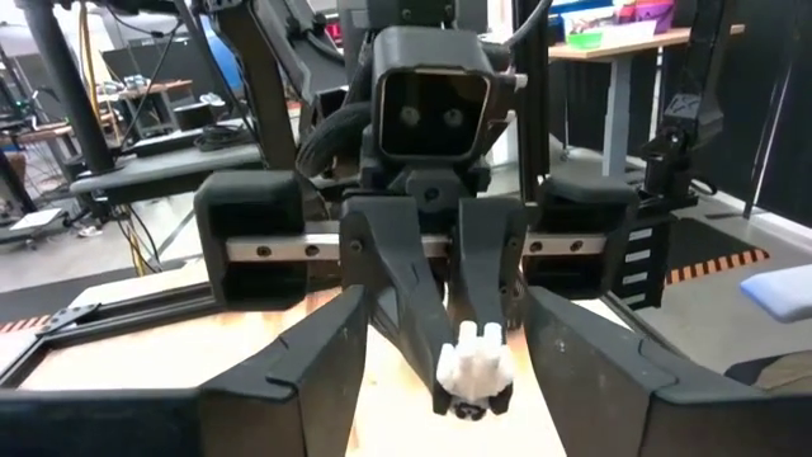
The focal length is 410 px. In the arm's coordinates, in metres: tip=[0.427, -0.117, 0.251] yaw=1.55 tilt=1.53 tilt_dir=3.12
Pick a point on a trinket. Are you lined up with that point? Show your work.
Trinket: pixel (473, 368)
Going straight down, the gripper lands at: (452, 343)
Gap right in the picture ~ 0.005 m
Gap up in the picture ~ -0.008 m
Picture right, in the arm's axes = (cos(yaw), sin(yaw)) = (cos(1.55), sin(1.55)) = (0.021, 1.000)
Picture up, in the arm's axes = (-sin(yaw), cos(yaw)) = (-1.000, 0.021)
Move = gap right * picture right + gap up * picture up = 0.005 * (0.021, 1.000) + (-0.008) * (-1.000, 0.021) = (0.008, 0.005) m
New position = tip + move = (0.427, -0.117) + (0.008, 0.005) = (0.435, -0.112) m
Distance to move = sqrt(0.008**2 + 0.005**2) = 0.009 m
Lined up (within 0.02 m)? 0.009 < 0.02, so yes
